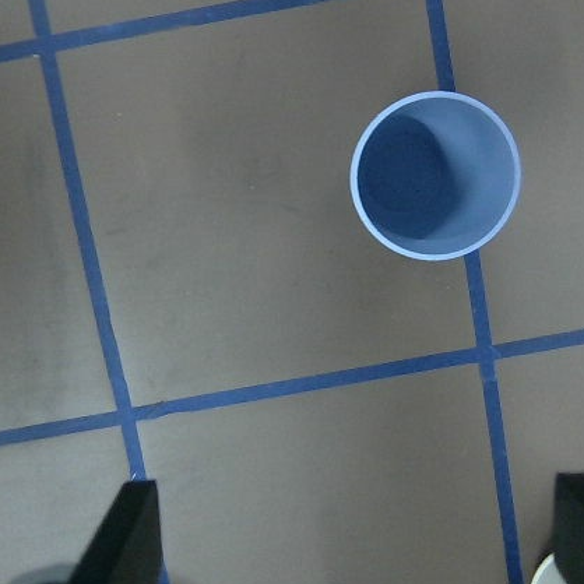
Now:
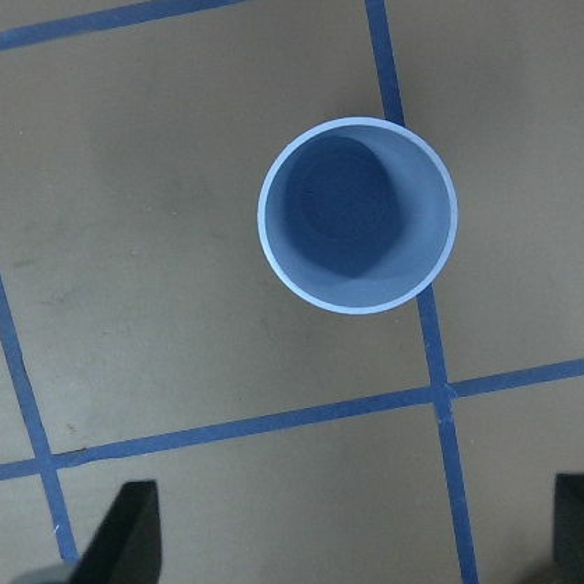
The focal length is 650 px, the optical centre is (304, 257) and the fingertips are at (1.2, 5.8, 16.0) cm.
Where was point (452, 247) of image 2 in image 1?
[514, 207]
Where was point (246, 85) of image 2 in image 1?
[321, 74]
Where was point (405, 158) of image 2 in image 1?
[468, 132]
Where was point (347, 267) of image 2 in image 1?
[411, 232]
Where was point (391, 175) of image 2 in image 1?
[449, 153]
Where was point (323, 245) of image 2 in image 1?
[388, 215]
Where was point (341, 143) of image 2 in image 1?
[409, 123]
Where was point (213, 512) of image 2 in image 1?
[276, 462]
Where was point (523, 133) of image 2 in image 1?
[561, 119]
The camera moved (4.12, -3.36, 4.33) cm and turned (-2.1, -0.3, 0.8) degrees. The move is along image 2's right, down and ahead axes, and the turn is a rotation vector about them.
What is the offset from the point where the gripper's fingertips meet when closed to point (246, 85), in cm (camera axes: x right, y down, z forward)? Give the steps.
In image 1: (321, 74)
Lens distortion: small
With the camera's turn undone = (321, 74) rotated by (2.1, 0.3, -0.8) degrees = (322, 48)
Disparity in x = 322 - 246 = 76 px
Pixels from centre = 322 - 304 = 18 px
Depth = (focal length * move right - pixels from centre * move ahead) / disparity = (650 * 4.12 - 18 * 4.33) / 76 = (2678 - 77.94) / 76 = 2600.06 / 76 = 34.2 cm
Right of the camera = (x - centre x) * depth / focal length = (246 - 304) * 34.2 / 650 = -3.1 cm
Down from the camera = (y - centre y) * depth / focal length = (85 - 257) * 34.2 / 650 = -9.0 cm
From the fingertips = (right, down, depth) - fingertips = (-3.1, -9.0, 34.2) - (1.2, 5.8, 16.0) = (-4.3, -14.8, 18.2) cm
Would closing now pinch that exact spot? no
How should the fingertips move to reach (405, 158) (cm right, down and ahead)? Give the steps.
In image 1: (468, 132)
Lens distortion: small
With the camera's turn undone = (468, 132) rotated by (2.1, 0.3, -0.8) degrees = (471, 105)
Disparity in x = 471 - 405 = 66 px
Pixels from centre = 471 - 304 = 167 px
Depth = (focal length * move right - pixels from centre * move ahead) / disparity = (650 * 4.12 - 167 * 4.33) / 66 = (2678 - 723.11) / 66 = 1954.89 / 66 = 29.6 cm
Right of the camera = (x - centre x) * depth / focal length = (405 - 304) * 29.6 / 650 = 4.6 cm
Down from the camera = (y - centre y) * depth / focal length = (158 - 257) * 29.6 / 650 = -4.5 cm
From the fingertips = (right, down, depth) - fingertips = (4.6, -4.5, 29.6) - (1.2, 5.8, 16.0) = (3.4, -10.3, 13.6) cm
Would closing now pinch that exact spot? no
